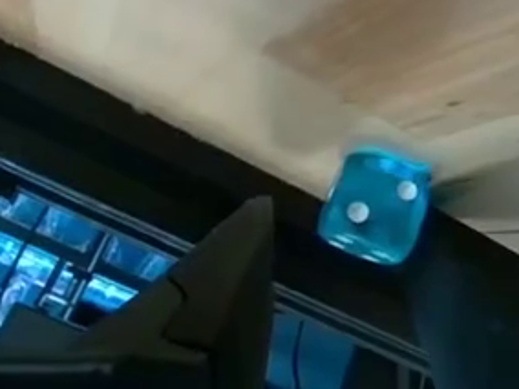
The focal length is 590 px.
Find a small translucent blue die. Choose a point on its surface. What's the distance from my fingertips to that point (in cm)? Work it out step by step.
Where the fingertips would meet: at (344, 231), depth ≈ 11.0 cm
Small translucent blue die: at (375, 205), depth ≈ 8.8 cm
Forward = object depth - fingertip depth = 8.8 - 11.0 = -2.2 cm
Right of the fingertips ≈ 0.3 cm
Down from the fingertips ≈ -0.8 cm
Straight-line distance = √(forward² + right² + down²) = √((-2.2)² + 0.3² + (-0.8)²) = 2.4 cm
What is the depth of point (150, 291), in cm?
7.0
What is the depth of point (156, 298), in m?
0.07
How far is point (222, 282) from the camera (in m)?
0.07
